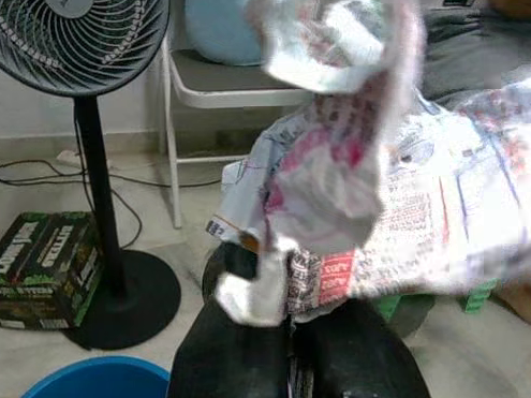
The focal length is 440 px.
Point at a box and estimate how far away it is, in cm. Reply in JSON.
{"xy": [37, 284], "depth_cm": 85.4}
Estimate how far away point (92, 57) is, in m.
0.585
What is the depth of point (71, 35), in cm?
56.5
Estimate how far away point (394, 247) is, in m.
0.064
